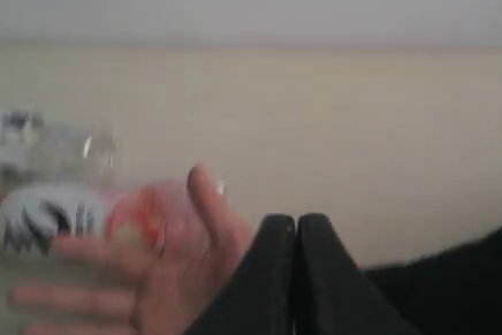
The pink-tinted bottle at [53, 221] lies to the gripper's left.
